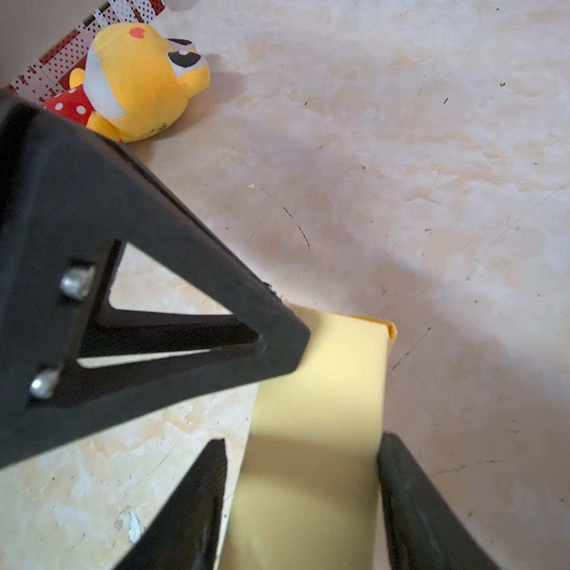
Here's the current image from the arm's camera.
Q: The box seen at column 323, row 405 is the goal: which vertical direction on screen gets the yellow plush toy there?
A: down
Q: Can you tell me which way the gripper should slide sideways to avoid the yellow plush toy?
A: right
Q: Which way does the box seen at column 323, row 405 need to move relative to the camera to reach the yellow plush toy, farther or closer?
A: farther
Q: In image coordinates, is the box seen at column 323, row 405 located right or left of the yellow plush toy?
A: right
